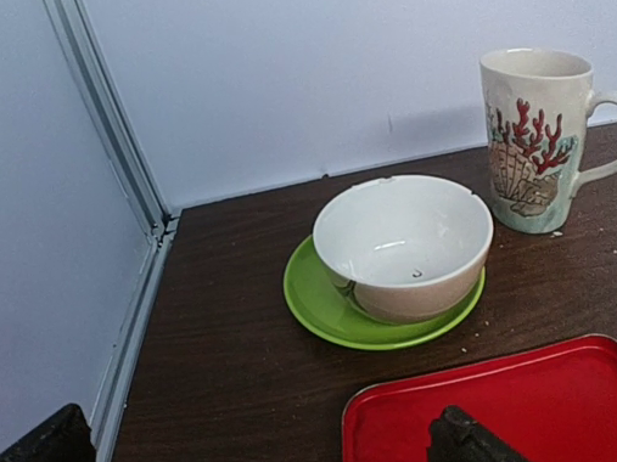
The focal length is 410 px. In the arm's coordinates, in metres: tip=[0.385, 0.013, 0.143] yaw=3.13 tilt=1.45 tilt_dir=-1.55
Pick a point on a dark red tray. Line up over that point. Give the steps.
Dark red tray: at (557, 401)
Spot straight below the gripper: below the image
Error right in the image ≈ 0.145 m
Error up in the image ≈ 0.048 m
Image right, in the arm's axes = (cos(yaw), sin(yaw)) = (cos(3.13), sin(3.13)) = (-1.000, 0.012)
Image up, in the arm's axes = (-sin(yaw), cos(yaw)) = (-0.012, -1.000)
Move = error right * image right + error up * image up = 0.145 * (-1.000, 0.012) + 0.048 * (-0.012, -1.000) = (-0.146, -0.046) m
Target = tip + move = (0.385, 0.013) + (-0.146, -0.046) = (0.239, -0.033) m
Distance to move = sqrt((-0.146)^2 + (-0.046)^2) = 0.153 m
Already lined up (within 0.02 m)? 0.153 >= 0.02, so no
